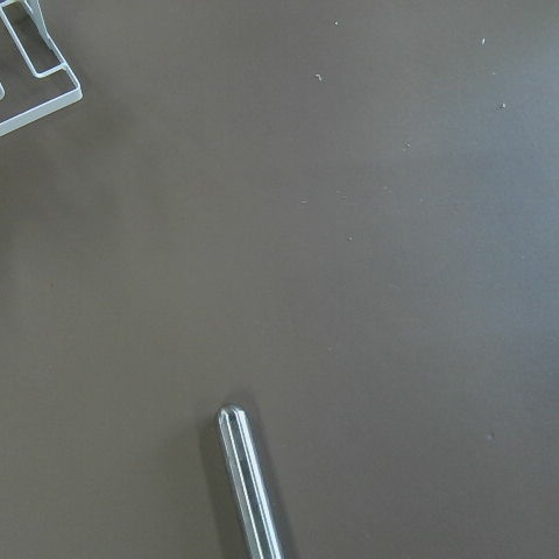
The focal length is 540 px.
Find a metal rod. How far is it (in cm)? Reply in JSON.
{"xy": [243, 468], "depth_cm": 38.0}
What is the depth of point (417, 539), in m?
0.394
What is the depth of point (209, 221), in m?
0.439
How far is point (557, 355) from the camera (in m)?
0.445
